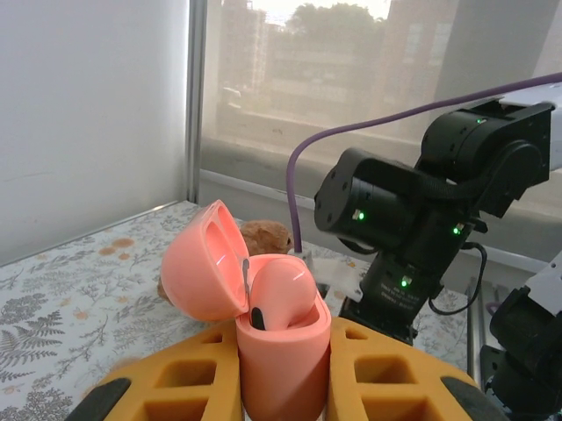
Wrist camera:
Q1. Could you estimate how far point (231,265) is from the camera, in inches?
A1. About 3.4 in

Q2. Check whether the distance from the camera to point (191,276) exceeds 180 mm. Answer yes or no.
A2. No

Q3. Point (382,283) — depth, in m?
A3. About 0.292 m

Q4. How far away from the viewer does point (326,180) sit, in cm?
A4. About 29.0 cm

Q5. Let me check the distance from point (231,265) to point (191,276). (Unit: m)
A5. About 0.016 m

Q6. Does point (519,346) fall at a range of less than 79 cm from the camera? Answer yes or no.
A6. Yes

